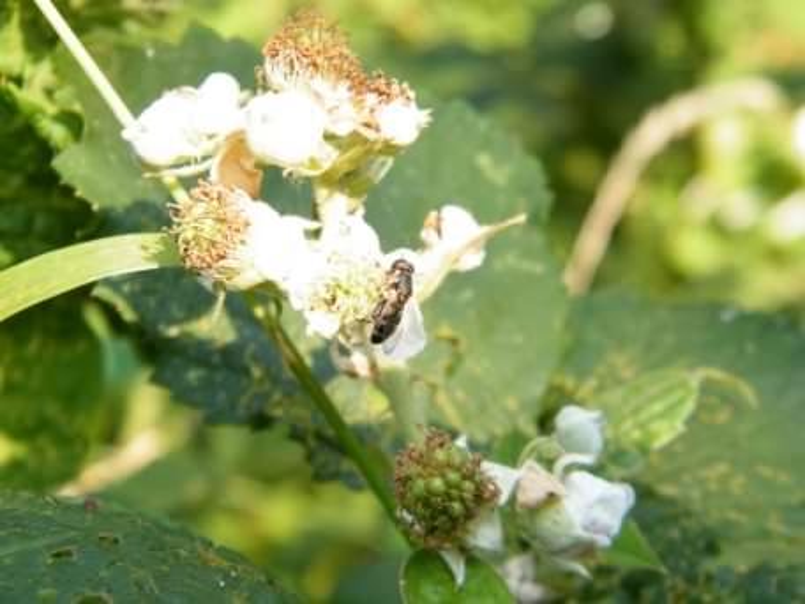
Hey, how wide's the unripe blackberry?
about 0.5 in
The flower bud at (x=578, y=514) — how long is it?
about 0.5 in
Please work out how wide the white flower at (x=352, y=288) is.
about 0.6 in
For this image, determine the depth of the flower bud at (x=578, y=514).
about 9.3 in
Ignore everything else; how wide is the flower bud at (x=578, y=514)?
about 0.3 in
